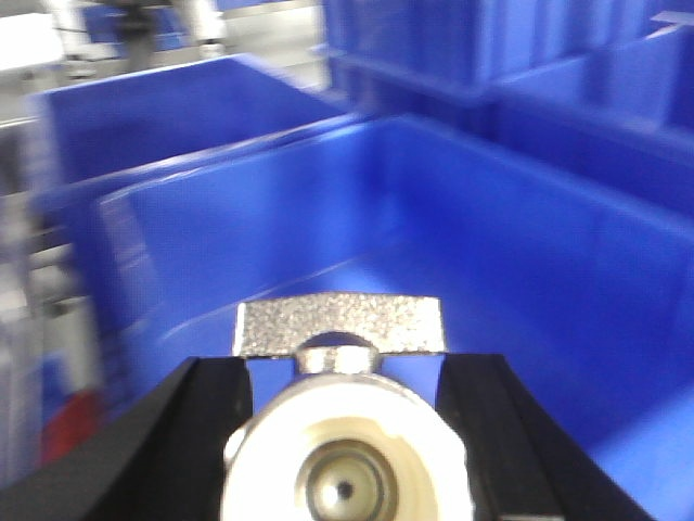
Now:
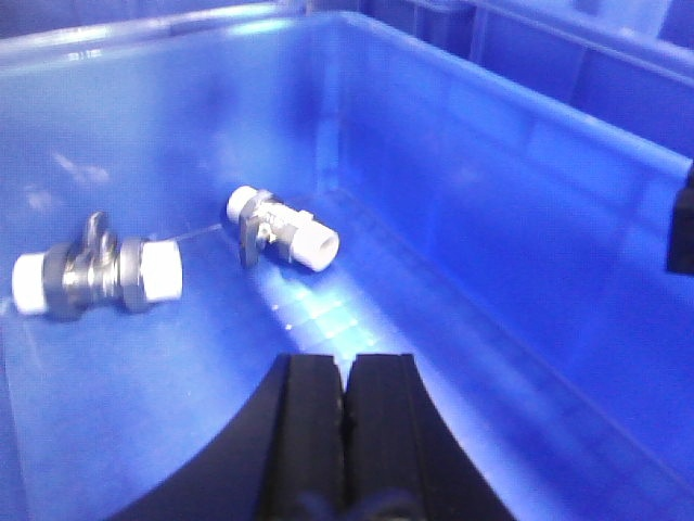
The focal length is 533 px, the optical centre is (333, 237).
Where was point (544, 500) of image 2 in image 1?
hidden
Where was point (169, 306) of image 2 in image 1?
hidden
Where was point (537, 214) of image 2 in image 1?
[541, 247]
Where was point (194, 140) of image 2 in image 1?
[298, 211]
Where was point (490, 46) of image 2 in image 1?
[513, 129]
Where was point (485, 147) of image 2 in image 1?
[502, 204]
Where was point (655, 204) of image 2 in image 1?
[609, 234]
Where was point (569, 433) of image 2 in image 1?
[577, 403]
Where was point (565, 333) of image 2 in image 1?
[571, 333]
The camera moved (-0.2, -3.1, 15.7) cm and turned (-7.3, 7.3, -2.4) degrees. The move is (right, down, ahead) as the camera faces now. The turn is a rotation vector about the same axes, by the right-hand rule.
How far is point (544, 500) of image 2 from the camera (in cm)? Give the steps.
Same point in image 1: hidden, so can't triangulate
Estimated depth ~ 28.3 cm
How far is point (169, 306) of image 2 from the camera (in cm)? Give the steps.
Same point in image 1: hidden, so can't triangulate
Estimated depth ~ 37.9 cm
